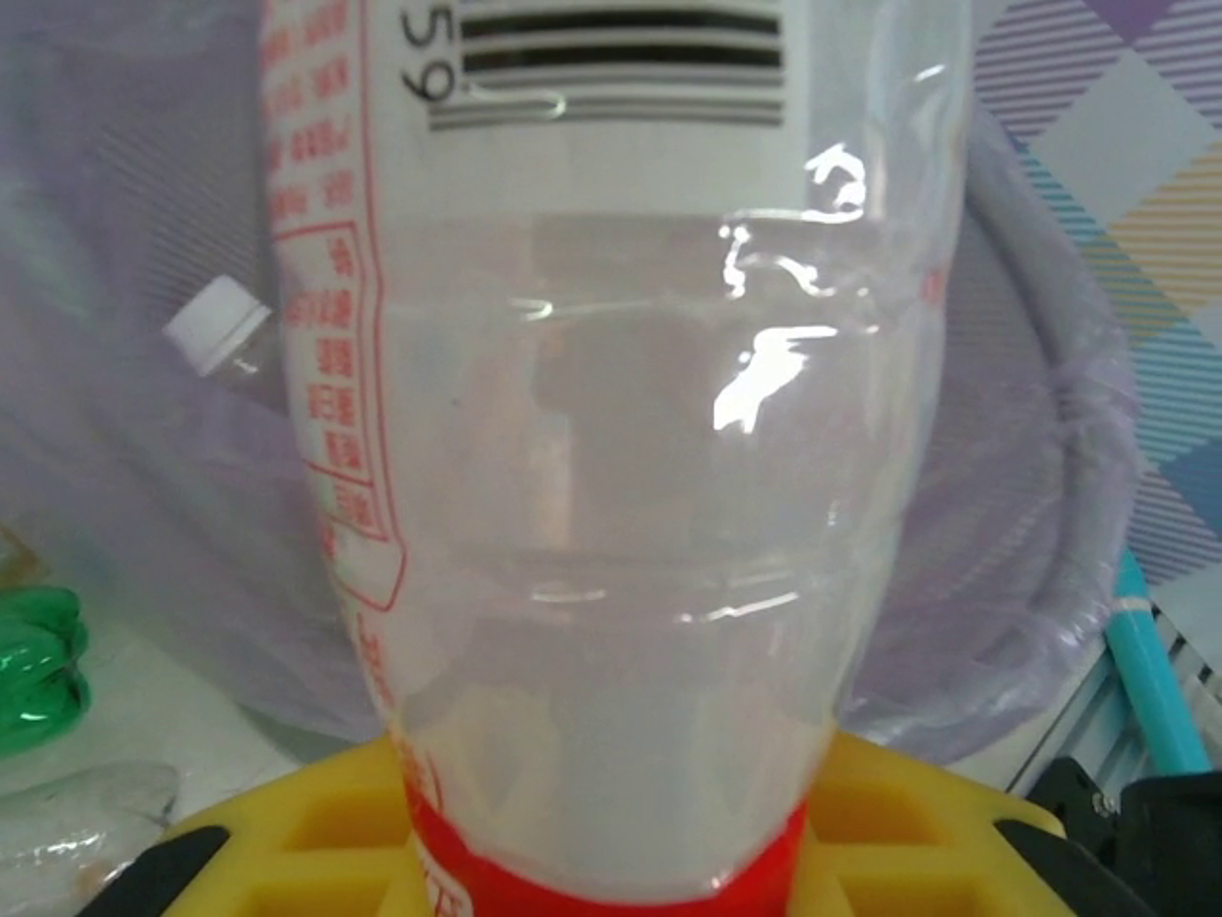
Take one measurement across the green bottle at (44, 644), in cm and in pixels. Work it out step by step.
Real size ≈ 6.2 cm
Opposite edges: (44, 585), (44, 742)
Size in the image = 742 - 585 = 157 px
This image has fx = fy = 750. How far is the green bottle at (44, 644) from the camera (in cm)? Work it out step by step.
Distance = focal length × real size / size in the image = 750 × 6.2 / 157 = 29.6 cm
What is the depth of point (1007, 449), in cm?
20.6
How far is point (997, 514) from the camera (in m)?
0.197
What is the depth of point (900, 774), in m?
0.071
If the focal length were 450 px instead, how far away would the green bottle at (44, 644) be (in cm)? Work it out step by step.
Distance = focal length × real size / size in the image = 450 × 6.2 / 157 = 17.8 cm
